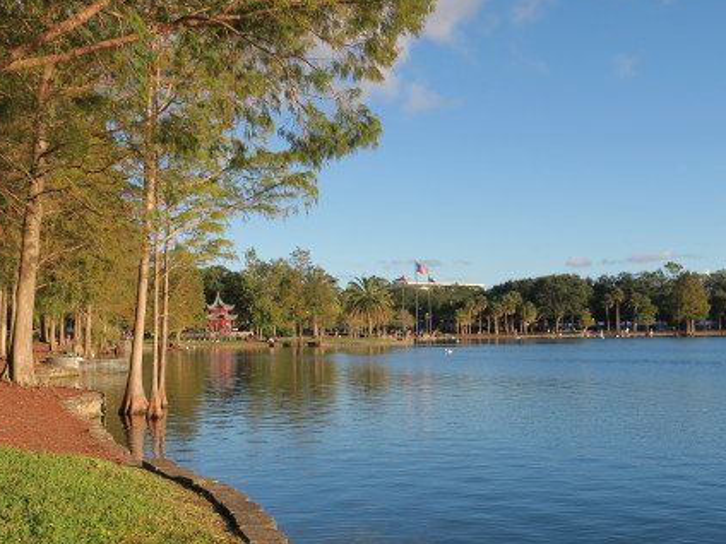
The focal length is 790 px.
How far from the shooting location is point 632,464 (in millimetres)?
18262

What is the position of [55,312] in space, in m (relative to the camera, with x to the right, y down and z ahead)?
(-20.41, 2.69, 52.36)

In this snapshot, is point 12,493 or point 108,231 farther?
point 108,231

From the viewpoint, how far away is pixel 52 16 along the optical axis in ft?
39.9

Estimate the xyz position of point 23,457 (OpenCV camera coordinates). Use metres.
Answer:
(-4.57, 2.50, 10.50)

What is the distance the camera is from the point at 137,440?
21488 millimetres

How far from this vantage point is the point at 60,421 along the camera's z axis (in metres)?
17.5

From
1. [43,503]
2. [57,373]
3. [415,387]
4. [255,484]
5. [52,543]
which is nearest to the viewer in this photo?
[52,543]

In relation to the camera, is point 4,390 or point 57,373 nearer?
point 4,390

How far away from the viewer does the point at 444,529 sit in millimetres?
12236

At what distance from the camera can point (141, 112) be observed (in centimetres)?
1699

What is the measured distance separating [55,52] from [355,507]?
30.1 feet

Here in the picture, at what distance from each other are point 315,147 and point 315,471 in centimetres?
786

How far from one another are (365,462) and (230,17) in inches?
432

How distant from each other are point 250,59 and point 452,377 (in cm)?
4035

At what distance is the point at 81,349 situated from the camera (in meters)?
66.1

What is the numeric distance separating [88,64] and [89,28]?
5250mm

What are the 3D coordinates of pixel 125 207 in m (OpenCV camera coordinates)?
(-7.25, -1.95, 24.28)

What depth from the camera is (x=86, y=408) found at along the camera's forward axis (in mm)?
23024

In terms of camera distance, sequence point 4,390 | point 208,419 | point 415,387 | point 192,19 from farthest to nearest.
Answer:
point 415,387 > point 208,419 > point 4,390 > point 192,19

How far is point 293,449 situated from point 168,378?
29.1m

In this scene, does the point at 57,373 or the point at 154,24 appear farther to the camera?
the point at 57,373

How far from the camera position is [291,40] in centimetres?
1241
